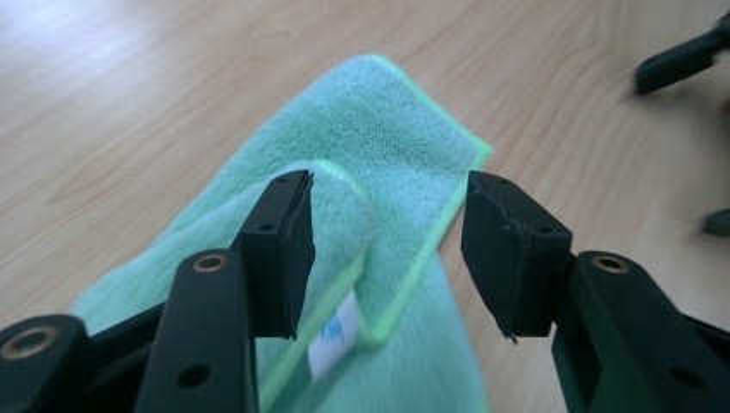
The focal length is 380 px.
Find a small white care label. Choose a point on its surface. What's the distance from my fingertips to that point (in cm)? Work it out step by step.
Where the fingertips would meet: pixel (381, 190), depth ≈ 10.8 cm
Small white care label: pixel (333, 343), depth ≈ 14.3 cm
Forward = object depth − fingertip depth = 14.3 − 10.8 = 3.5 cm
Right of the fingertips ≈ -1.7 cm
Down from the fingertips ≈ 5.7 cm
Distance = √(forward² + right² + down²) = √(3.5² + (-1.7)² + 5.7²) = 6.9 cm
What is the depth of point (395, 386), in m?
0.139
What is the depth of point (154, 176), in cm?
17.9
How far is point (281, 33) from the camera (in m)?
0.230
